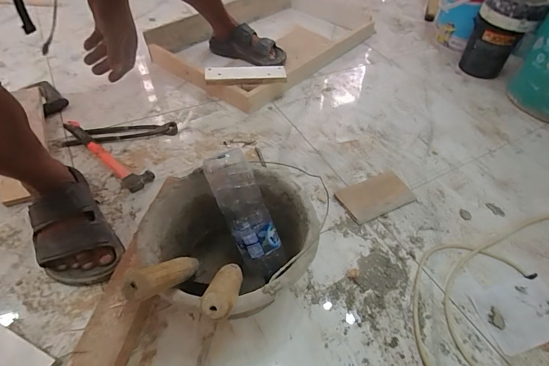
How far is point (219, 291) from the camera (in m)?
0.338
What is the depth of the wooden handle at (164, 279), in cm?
36.6
